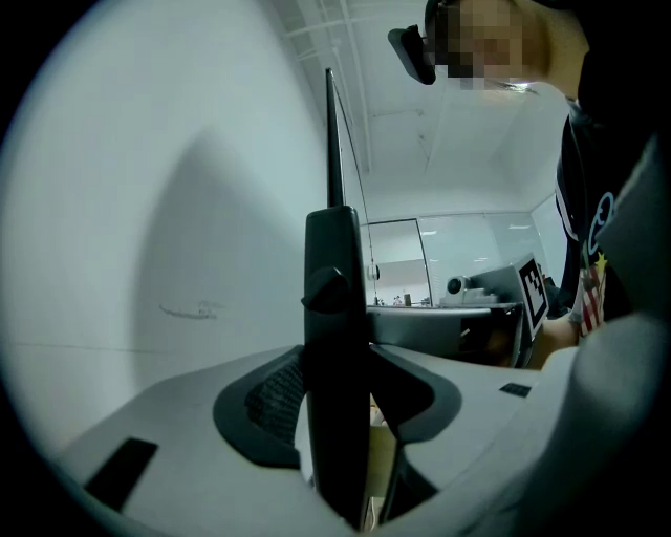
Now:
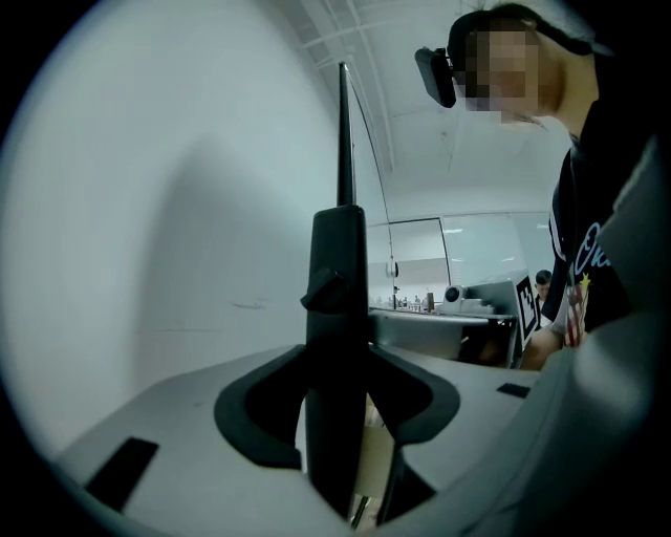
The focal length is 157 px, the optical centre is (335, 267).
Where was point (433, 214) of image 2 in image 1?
[410, 215]
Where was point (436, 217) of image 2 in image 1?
[413, 218]
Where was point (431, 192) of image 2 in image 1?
[408, 194]
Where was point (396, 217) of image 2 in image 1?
[375, 218]
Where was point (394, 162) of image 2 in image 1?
[372, 163]
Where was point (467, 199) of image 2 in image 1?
[443, 201]
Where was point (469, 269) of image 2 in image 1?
[447, 269]
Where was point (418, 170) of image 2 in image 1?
[396, 172]
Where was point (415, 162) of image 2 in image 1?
[393, 164]
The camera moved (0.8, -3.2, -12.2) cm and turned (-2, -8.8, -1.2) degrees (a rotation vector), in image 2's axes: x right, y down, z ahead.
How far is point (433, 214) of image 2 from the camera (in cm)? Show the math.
In image 1: (410, 215)
Lens distortion: too large to triangulate
Depth: about 198.2 cm
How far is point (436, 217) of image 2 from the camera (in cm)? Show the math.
In image 1: (413, 218)
Lens distortion: too large to triangulate
Depth: about 198.7 cm
